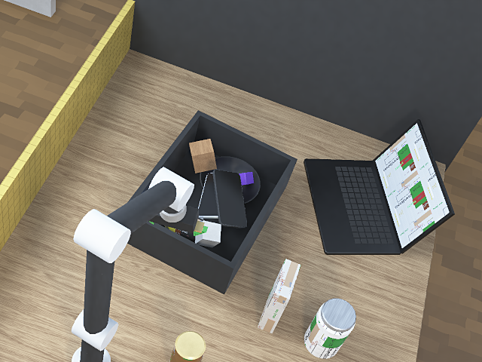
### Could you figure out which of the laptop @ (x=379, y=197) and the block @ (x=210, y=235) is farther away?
The laptop

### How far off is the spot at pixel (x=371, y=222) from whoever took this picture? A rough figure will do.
2.0 m

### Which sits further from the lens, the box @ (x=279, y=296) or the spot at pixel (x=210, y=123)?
The spot at pixel (x=210, y=123)

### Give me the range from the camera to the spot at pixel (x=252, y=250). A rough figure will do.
1.9 m

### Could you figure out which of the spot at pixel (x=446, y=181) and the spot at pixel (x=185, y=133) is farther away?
The spot at pixel (x=446, y=181)

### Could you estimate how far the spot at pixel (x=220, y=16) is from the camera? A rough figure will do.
2.1 m

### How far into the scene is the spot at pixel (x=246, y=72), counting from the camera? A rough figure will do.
2.2 m

